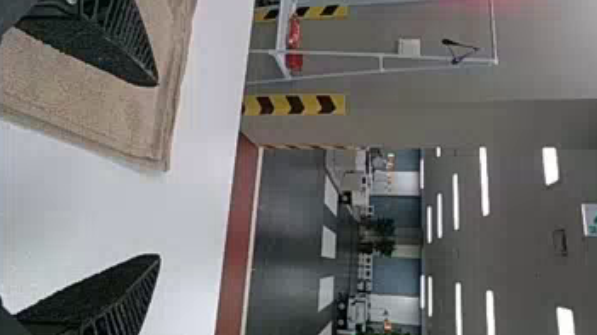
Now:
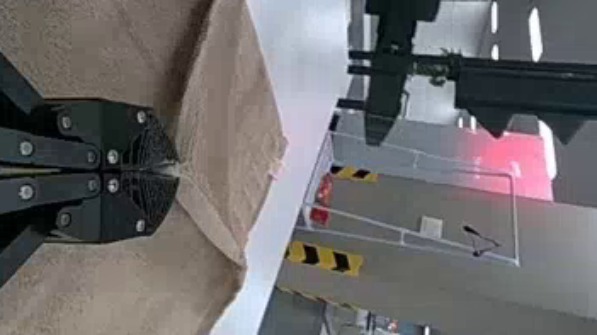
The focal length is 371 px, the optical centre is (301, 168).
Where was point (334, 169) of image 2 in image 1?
[300, 10]
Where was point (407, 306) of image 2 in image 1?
[397, 132]
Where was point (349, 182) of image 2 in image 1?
[318, 21]
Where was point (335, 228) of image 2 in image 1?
[313, 71]
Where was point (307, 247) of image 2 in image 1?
[289, 97]
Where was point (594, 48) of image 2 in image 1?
out of view
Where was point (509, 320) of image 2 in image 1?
[492, 121]
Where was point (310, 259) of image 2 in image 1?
[295, 109]
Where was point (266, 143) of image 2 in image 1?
out of view
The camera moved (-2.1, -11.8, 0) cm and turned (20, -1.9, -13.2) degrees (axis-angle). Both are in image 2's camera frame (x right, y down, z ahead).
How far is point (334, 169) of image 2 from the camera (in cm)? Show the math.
Match in image 1: (300, 10)
Lens distortion: small
Without the rotation = (300, 10) rotated by (-20, 1.9, 13.2) degrees = (331, 152)
Disparity in y = 152 − 169 = -17 px
Pixels from centre = 152 − 168 = -16 px
Depth = (focal length × move down − pixels from centre × move ahead) / disparity = (371 × (-11.8) − (-16) × 0) / (-17) = (-4377.8 − 0) / (-17) = -4377.8 / (-17) = 257.5 cm
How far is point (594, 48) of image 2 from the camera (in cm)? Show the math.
Match in image 1: out of view, so can't triangulate
Depth ≈ 440.7 cm
